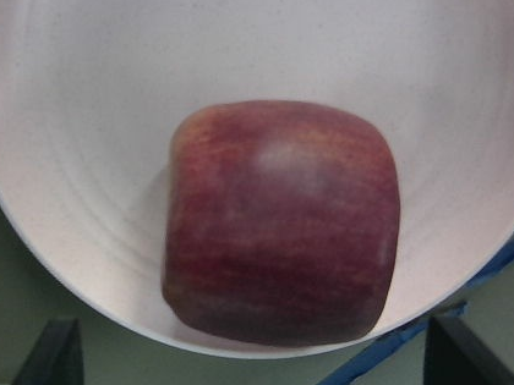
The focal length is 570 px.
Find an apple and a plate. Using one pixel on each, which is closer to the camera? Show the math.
Apple: pixel (285, 215), depth ≈ 14.8 cm
Plate: pixel (428, 22), depth ≈ 19.8 cm
Compare the depths: 14.8 < 19.8
Closer to the camera: apple
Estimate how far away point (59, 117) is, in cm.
20.7
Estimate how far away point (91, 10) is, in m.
0.20
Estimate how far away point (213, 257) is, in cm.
15.2
